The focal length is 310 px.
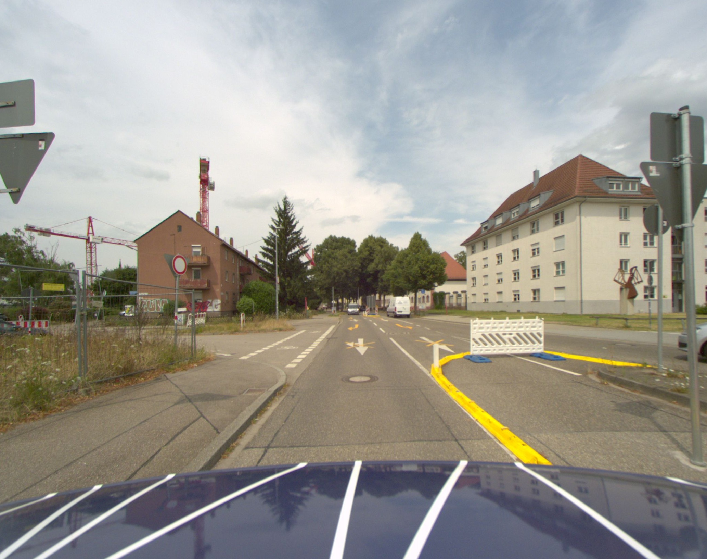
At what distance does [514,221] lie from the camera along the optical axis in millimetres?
40226

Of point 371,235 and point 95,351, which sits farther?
point 371,235

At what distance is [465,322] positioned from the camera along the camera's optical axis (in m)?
26.9

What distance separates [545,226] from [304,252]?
32207mm

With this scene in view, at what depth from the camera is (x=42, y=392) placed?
4405 millimetres

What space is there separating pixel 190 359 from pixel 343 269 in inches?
2061

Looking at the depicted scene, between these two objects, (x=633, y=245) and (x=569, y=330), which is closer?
(x=569, y=330)

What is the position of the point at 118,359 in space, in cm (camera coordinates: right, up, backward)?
(-437, -149, -579)

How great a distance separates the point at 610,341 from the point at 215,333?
2048 centimetres

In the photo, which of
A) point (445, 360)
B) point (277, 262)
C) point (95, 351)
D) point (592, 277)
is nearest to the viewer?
point (95, 351)

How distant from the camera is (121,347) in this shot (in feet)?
19.2

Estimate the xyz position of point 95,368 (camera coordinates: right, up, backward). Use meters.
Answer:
(-4.42, -1.53, -5.34)

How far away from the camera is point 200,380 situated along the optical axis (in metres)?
6.77

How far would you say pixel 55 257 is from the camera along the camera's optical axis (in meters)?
47.6

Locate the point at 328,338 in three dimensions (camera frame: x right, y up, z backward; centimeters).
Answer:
(-127, -306, -1591)

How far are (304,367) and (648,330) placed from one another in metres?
18.8

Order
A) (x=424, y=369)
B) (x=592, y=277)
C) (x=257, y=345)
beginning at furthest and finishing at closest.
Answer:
(x=592, y=277)
(x=257, y=345)
(x=424, y=369)

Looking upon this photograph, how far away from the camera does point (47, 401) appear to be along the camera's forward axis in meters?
4.21

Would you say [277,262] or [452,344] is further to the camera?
[277,262]

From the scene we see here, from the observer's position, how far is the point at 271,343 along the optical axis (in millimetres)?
14503

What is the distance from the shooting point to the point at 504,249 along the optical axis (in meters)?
43.2

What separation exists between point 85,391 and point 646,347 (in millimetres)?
16311

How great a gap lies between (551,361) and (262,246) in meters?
45.3
